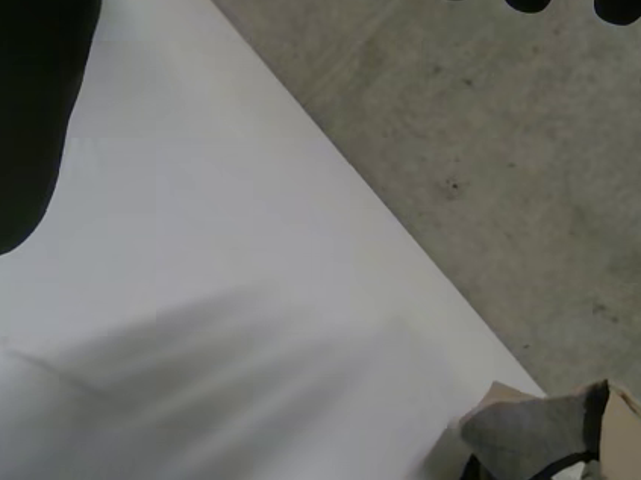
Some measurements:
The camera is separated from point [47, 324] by 258 millimetres.
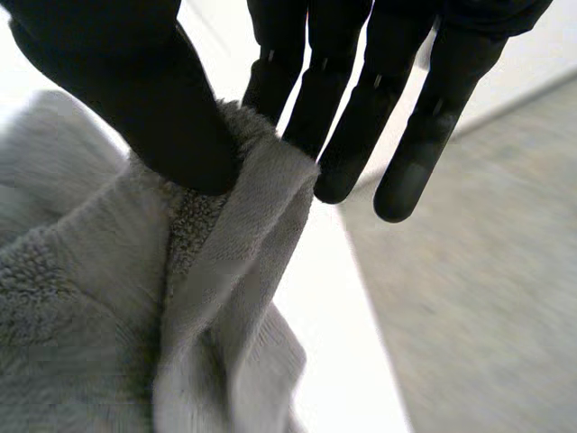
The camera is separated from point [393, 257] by 751 millimetres.
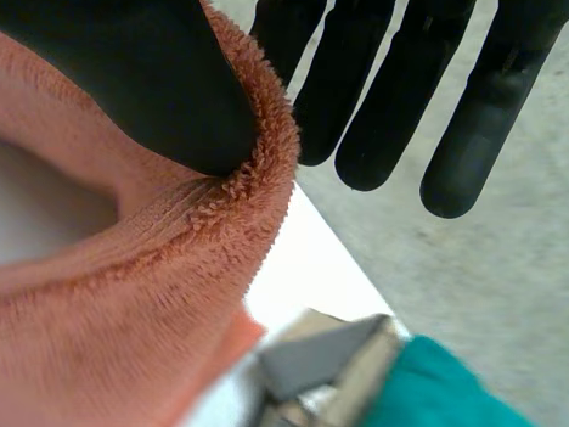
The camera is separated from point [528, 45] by 109 millimetres.
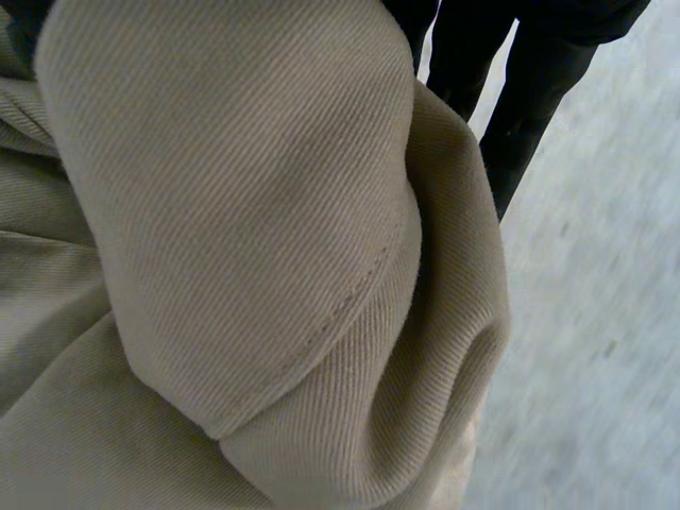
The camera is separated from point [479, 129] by 504 millimetres.
